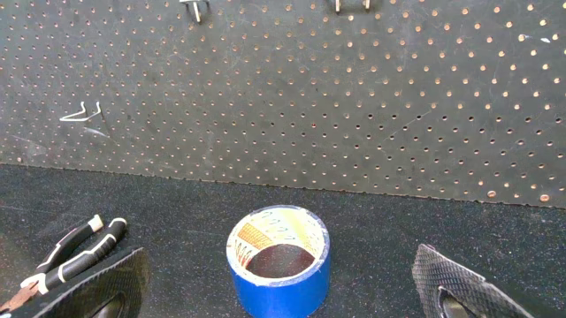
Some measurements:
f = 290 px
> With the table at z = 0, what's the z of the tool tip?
About 0.155 meters.
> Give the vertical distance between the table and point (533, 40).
About 0.176 meters.
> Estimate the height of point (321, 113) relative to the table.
About 0.104 meters.
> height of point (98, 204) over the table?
About 0.000 meters.
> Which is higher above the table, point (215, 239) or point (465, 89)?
Point (465, 89).
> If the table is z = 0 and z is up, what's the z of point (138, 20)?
About 0.215 meters.
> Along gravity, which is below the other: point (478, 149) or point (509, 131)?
Point (478, 149).
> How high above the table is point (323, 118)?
About 0.099 meters.
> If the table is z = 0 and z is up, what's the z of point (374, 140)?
About 0.074 meters.
